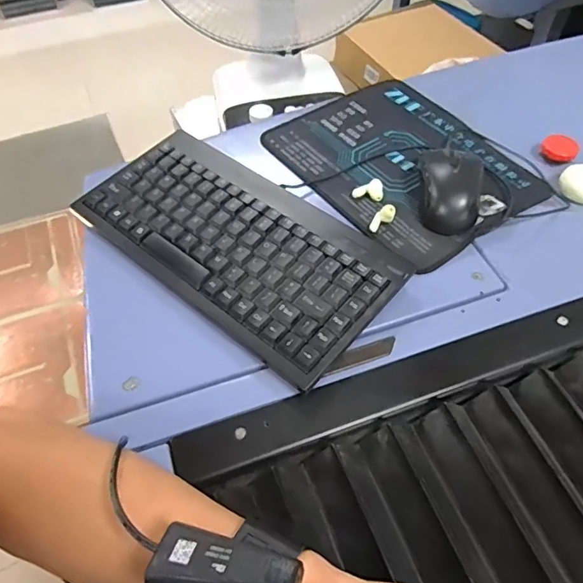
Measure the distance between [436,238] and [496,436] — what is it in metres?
0.184

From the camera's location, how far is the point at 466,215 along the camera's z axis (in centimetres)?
46.6

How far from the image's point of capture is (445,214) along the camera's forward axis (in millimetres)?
467

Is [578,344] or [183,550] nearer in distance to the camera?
[183,550]

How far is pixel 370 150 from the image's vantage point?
541 mm

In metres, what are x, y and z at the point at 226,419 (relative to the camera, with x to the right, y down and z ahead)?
(-0.047, 0.094, 0.358)

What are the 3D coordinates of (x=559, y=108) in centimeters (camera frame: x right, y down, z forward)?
(32.9, -22.4, 61.5)

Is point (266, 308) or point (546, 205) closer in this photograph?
point (266, 308)

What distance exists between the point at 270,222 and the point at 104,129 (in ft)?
2.600

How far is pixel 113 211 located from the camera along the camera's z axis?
0.462m

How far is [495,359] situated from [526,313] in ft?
0.187

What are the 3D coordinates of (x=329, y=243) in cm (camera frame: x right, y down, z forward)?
(3.3, -4.1, 42.9)

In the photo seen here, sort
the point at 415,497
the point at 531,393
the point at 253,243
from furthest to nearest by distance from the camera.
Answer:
1. the point at 253,243
2. the point at 531,393
3. the point at 415,497

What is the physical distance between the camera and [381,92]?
1.999 feet

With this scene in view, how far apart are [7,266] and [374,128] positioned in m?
0.580

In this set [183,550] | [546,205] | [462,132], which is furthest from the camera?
[462,132]

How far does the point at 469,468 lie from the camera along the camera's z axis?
0.358 m

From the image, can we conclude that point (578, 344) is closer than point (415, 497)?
No

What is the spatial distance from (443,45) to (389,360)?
37.82 inches

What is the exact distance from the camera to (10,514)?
0.268 metres

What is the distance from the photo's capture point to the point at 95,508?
0.271 meters

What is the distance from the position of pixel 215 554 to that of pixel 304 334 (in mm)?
184

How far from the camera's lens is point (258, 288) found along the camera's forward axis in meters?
0.406
